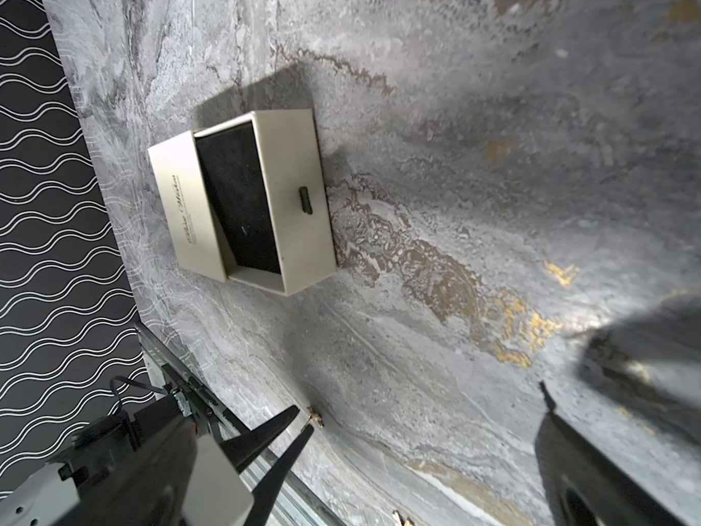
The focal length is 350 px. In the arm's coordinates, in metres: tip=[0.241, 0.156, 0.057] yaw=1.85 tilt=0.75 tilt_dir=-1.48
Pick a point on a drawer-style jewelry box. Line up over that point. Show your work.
Drawer-style jewelry box: pixel (298, 178)
Where the gripper would land: (468, 344)
Gap right in the image: about -0.082 m
Gap up in the image: about 0.052 m
Image right, in the arm's axes = (cos(yaw), sin(yaw)) = (cos(1.85), sin(1.85)) = (-0.276, 0.961)
Image up, in the arm's axes = (-sin(yaw), cos(yaw)) = (-0.961, -0.276)
Move = gap right * image right + gap up * image up = -0.082 * (-0.276, 0.961) + 0.052 * (-0.961, -0.276) = (-0.027, -0.093) m
New position = tip + move = (0.241, 0.156) + (-0.027, -0.093) = (0.214, 0.063) m
Length of the move = sqrt((-0.027)^2 + (-0.093)^2) = 0.097 m
Lined up before the move (within 0.02 m)? 0.097 >= 0.02, so no
